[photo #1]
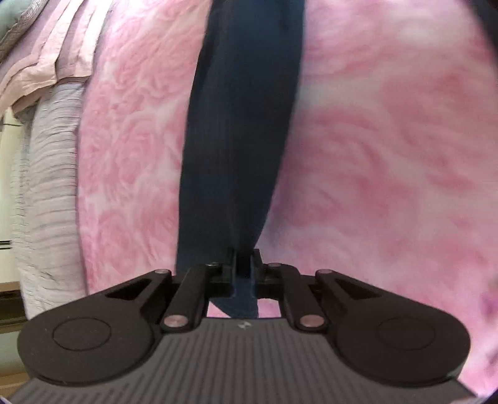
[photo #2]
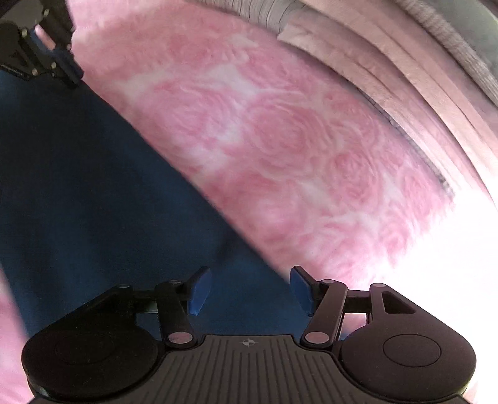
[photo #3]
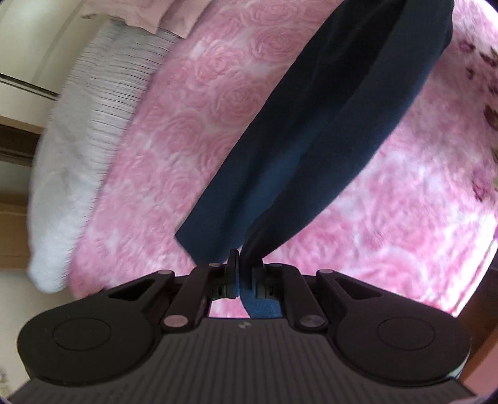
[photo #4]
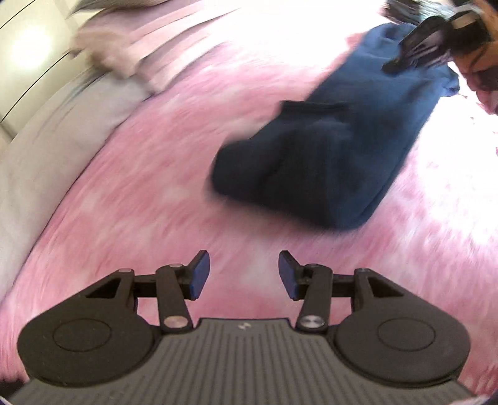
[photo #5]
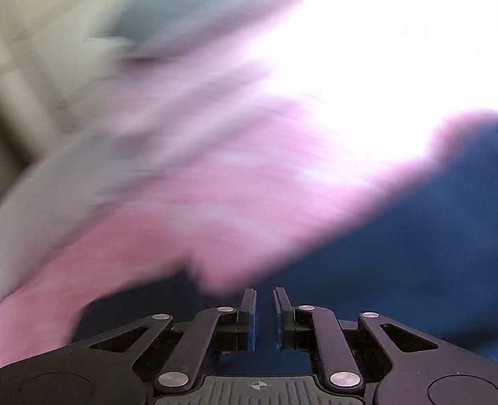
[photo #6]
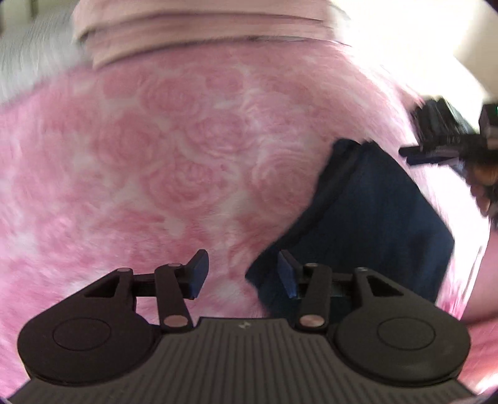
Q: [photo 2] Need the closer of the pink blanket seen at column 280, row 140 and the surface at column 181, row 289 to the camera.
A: the surface at column 181, row 289
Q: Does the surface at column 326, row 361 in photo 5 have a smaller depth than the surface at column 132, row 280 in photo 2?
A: yes
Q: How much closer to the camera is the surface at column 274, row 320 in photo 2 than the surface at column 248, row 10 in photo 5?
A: 10.3 inches
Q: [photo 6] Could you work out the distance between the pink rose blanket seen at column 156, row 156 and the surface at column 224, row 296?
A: roughly 8.3 inches
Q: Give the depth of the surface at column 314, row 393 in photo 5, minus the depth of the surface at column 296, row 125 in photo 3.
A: -11.2 inches
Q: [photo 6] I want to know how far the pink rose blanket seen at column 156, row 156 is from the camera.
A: roughly 12.0 inches
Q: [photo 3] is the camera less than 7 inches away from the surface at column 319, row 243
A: no
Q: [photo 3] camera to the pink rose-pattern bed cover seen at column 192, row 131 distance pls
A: roughly 18.3 inches
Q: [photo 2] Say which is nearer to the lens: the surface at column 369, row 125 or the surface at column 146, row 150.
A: the surface at column 146, row 150
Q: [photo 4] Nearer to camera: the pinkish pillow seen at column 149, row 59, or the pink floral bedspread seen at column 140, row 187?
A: the pink floral bedspread
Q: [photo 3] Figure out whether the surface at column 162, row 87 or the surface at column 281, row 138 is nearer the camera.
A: the surface at column 281, row 138
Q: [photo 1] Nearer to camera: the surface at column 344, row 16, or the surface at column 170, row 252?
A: the surface at column 344, row 16
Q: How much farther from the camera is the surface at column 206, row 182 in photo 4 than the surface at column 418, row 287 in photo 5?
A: 4.2 inches
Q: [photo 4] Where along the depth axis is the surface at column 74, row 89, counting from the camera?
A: roughly 14.4 inches
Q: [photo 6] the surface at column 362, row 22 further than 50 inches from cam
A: no
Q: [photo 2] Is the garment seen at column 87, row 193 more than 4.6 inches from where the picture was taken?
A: yes
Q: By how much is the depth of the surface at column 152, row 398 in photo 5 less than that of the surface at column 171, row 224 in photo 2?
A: 5.9 inches
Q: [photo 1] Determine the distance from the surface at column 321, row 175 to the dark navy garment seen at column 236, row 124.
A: roughly 2.9 inches
